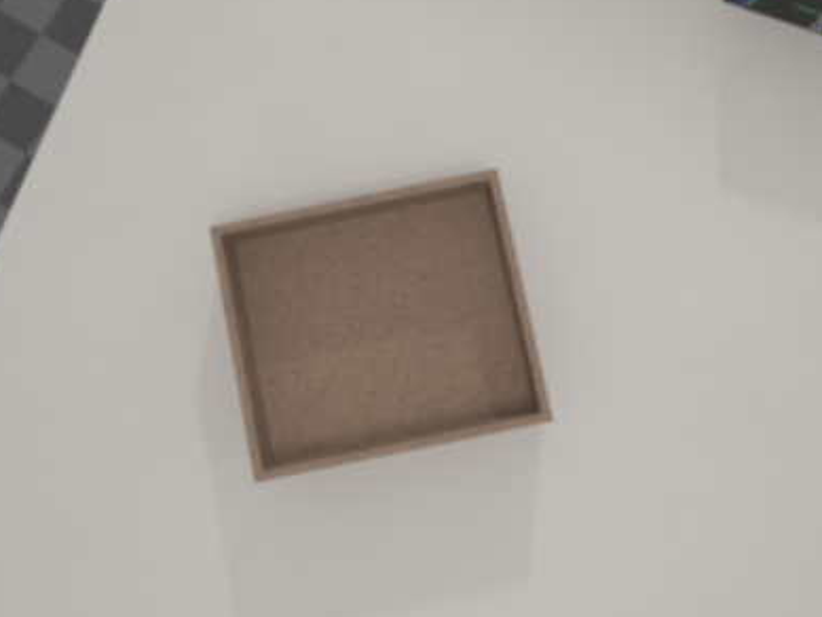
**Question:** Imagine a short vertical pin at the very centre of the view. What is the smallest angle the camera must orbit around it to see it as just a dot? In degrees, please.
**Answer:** About 3°.

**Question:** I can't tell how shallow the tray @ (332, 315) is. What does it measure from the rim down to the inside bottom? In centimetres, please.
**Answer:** About 2.2 centimetres.

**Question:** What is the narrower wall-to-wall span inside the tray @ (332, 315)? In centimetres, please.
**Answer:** About 8.1 centimetres.

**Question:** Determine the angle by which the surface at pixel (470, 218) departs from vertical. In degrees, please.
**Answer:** About 90°.

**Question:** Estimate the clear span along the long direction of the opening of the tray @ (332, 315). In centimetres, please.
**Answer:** About 9.5 centimetres.

